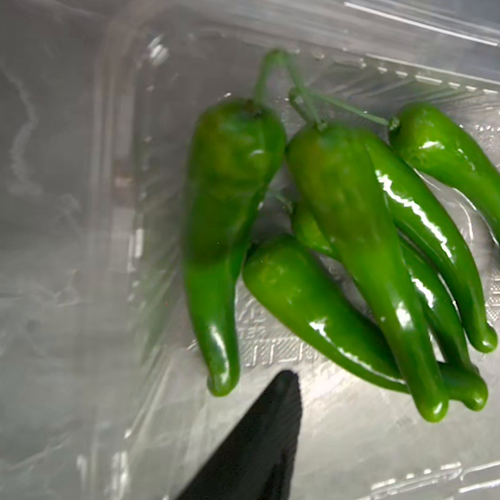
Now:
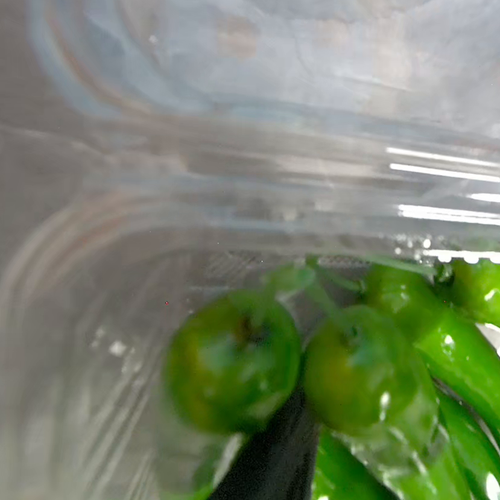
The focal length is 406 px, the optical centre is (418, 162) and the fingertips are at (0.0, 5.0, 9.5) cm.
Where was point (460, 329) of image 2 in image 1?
[403, 172]
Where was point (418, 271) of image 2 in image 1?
[374, 120]
